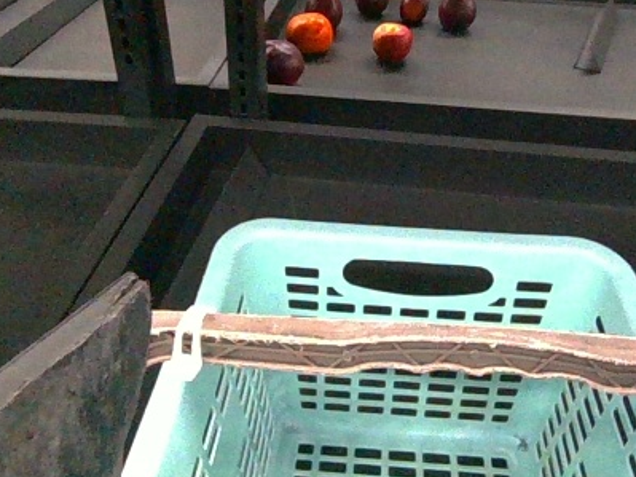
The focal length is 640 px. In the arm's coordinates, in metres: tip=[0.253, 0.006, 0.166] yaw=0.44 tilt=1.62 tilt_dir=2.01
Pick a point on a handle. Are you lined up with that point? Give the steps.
Handle: at (413, 346)
Where the gripper would land if lowered vertically: below the picture
Offset right in the picture: about 0.017 m
Offset up in the picture: about 0.085 m
Picture right, in the arm's axes = (cos(yaw), sin(yaw)) = (cos(0.44), sin(0.44)) = (0.905, 0.426)
Picture up, in the arm's axes = (-sin(yaw), cos(yaw)) = (-0.426, 0.905)
Move = offset right * picture right + offset up * picture up = 0.017 * (0.905, 0.426) + 0.085 * (-0.426, 0.905) = (-0.021, 0.084) m
Target = tip + move = (0.253, 0.006) + (-0.021, 0.084) = (0.232, 0.090) m
Distance to move = sqrt((-0.021)^2 + 0.084^2) = 0.087 m
Lined up (within 0.02 m)? 0.087 >= 0.02, so no
